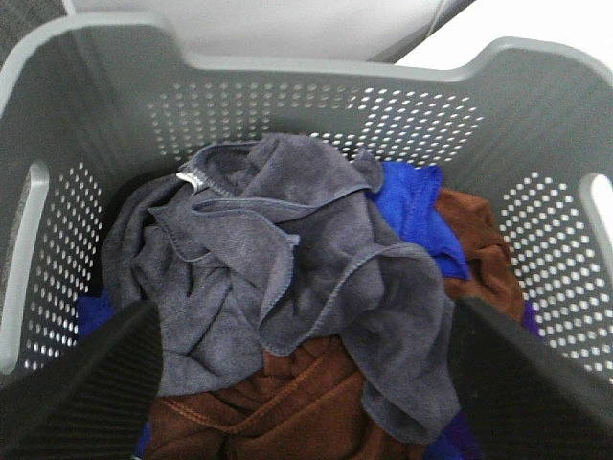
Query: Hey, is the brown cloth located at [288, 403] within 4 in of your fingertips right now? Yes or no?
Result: no
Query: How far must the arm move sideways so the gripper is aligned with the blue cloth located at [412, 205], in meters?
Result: 0.090 m to the right
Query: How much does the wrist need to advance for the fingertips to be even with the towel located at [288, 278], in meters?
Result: around 0.143 m
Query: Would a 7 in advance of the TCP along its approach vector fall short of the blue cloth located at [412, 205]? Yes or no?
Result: yes
